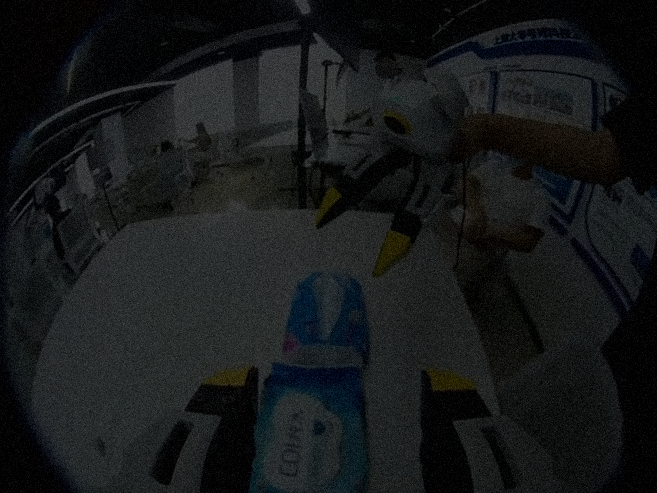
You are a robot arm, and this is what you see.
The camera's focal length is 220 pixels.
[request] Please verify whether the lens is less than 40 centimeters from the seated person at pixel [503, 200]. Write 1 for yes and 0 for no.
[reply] 0
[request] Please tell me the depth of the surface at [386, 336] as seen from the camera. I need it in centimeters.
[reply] Depth: 30.1 centimeters.
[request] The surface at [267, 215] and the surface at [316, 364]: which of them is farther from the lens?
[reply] The surface at [267, 215] is more distant.
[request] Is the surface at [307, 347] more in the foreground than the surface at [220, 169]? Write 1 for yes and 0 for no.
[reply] 1
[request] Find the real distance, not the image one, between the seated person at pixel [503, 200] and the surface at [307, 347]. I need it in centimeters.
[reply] Roughly 106.0 centimeters.
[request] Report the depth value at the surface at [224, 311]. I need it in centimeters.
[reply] I'd estimate 31.8 centimeters.
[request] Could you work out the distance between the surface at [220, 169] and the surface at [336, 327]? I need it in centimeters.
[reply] About 452.1 centimeters, straight-line.
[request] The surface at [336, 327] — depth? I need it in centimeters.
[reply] Depth: 24.8 centimeters.
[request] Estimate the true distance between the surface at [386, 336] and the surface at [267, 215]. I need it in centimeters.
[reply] About 44.9 centimeters, straight-line.
